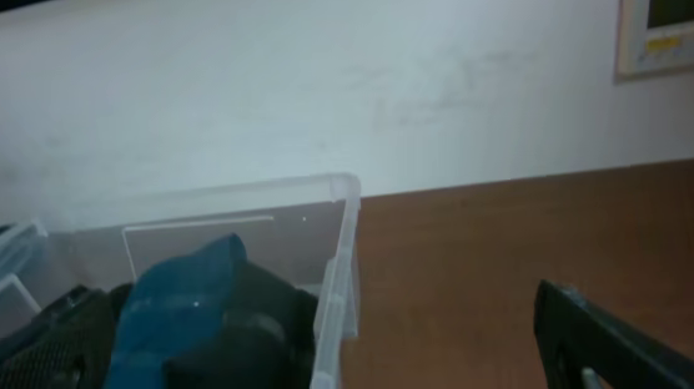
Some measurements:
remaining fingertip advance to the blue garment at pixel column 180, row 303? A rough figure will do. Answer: 21 cm
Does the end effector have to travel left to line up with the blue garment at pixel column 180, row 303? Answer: yep
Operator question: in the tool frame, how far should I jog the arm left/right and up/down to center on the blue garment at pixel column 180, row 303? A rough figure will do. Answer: 12 cm left, 19 cm down
